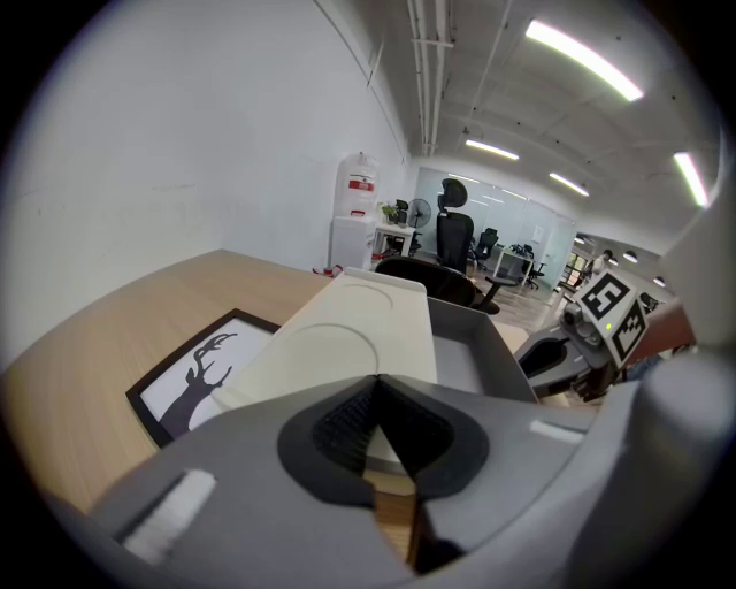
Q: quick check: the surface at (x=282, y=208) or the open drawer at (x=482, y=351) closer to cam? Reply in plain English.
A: Weighing the surface at (x=282, y=208) against the open drawer at (x=482, y=351) for camera distance, the nearer is the open drawer at (x=482, y=351).
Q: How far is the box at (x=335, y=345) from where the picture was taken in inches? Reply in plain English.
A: Relative to the camera, the box at (x=335, y=345) sits at a depth of 5.4 in.
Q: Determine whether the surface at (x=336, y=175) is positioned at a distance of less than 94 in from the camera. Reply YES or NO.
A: YES.
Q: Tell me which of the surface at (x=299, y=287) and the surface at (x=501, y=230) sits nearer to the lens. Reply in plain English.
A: Measured from the camera, the closer of the surface at (x=299, y=287) and the surface at (x=501, y=230) is the surface at (x=299, y=287).
